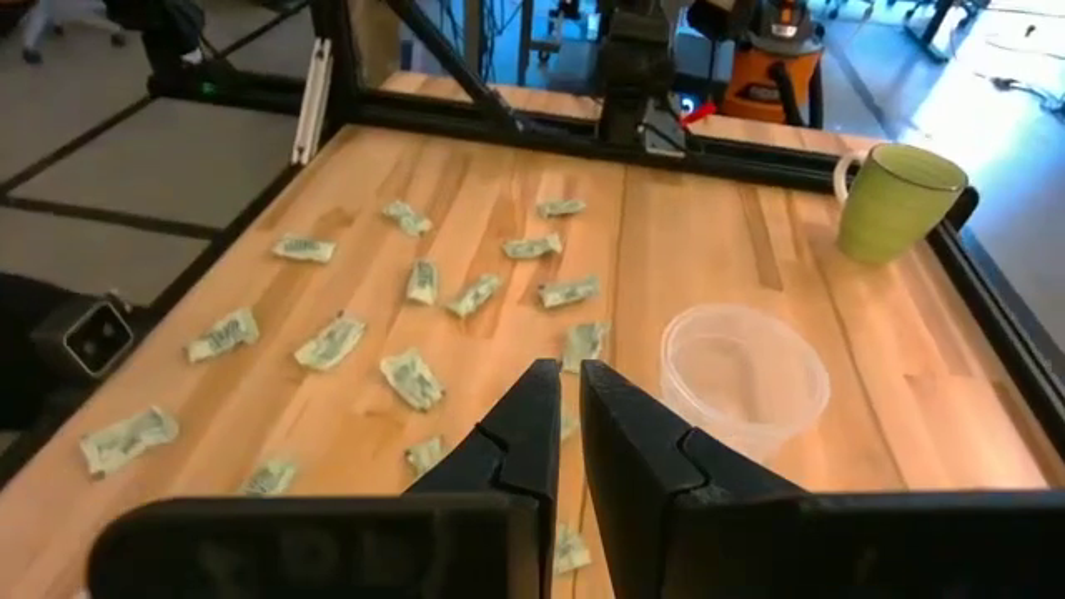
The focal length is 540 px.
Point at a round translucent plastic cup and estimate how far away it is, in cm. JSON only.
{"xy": [744, 376], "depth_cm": 44.6}
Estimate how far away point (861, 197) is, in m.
0.537
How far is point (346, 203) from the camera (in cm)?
58.1
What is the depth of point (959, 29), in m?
3.784
